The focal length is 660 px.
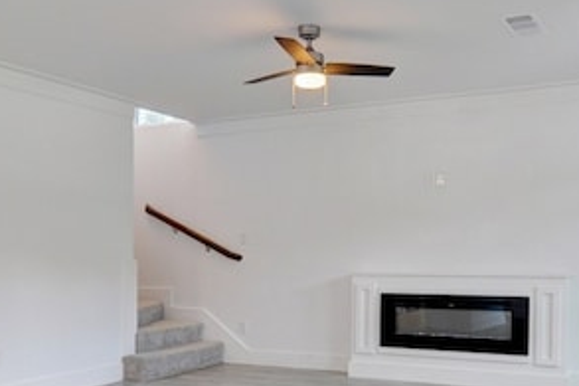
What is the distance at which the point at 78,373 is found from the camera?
5749 mm

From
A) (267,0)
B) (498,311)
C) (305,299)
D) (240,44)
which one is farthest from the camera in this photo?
(305,299)

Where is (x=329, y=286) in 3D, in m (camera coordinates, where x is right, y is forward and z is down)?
(0.41, 6.55, 0.94)

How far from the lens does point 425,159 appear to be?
6.15m

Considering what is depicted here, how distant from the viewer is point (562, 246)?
215 inches

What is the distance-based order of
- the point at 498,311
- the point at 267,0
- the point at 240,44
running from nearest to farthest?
the point at 267,0 < the point at 240,44 < the point at 498,311

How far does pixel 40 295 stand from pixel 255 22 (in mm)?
2926

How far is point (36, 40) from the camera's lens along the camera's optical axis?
4.71 m

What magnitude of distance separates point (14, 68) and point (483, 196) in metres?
3.98

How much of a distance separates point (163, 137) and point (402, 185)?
2915 mm

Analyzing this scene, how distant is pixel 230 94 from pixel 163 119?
7.46 feet

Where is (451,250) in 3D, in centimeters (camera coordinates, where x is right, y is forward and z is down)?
(151, 595, 53)

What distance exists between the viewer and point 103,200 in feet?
20.2

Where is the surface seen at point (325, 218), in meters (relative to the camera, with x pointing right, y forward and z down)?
(0.37, 6.64, 0.27)

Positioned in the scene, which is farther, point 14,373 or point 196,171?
point 196,171

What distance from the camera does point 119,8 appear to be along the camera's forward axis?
13.4 ft

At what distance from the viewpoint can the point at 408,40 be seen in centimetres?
449

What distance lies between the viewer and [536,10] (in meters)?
3.89

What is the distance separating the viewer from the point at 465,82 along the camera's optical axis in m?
5.53

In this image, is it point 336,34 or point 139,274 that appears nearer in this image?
point 336,34

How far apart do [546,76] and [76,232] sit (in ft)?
13.7

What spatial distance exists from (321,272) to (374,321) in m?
0.83
